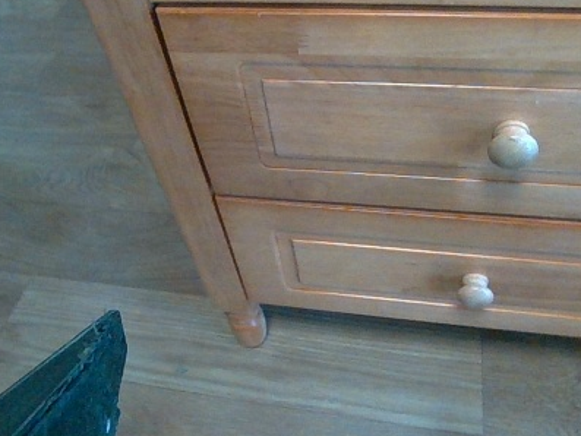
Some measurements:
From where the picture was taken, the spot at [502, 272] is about 41.5 centimetres away.
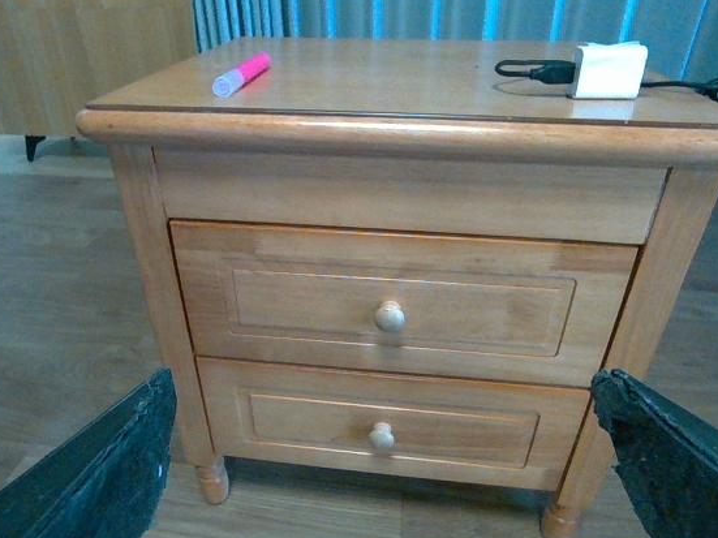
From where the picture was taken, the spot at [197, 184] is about 40.0 centimetres away.
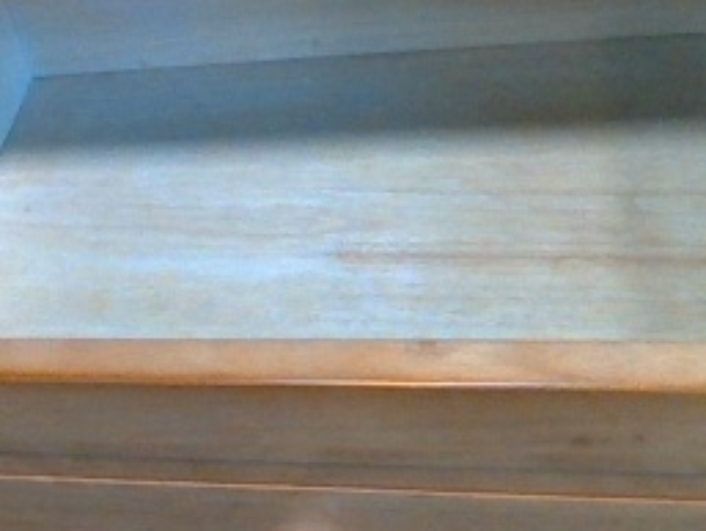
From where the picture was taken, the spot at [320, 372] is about 24.4 centimetres away.
